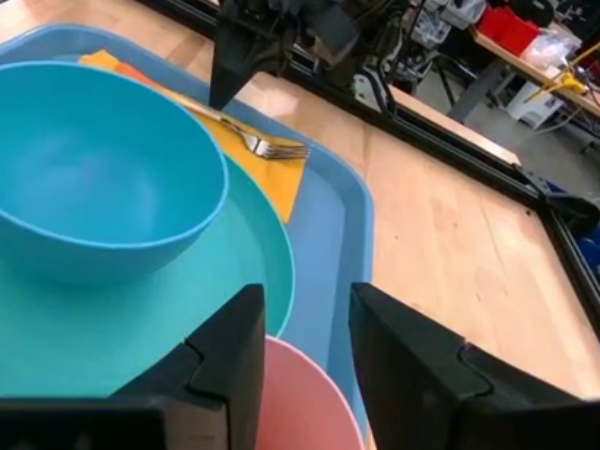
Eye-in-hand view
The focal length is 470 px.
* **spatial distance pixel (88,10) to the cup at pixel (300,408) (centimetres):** 51.1
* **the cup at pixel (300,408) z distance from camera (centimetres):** 18.0
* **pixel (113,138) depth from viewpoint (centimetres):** 30.4
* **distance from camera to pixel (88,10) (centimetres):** 50.9
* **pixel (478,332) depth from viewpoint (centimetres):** 45.0
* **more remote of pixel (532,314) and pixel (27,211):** pixel (532,314)
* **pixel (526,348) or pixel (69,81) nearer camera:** pixel (69,81)
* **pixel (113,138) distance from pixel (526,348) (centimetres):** 41.5
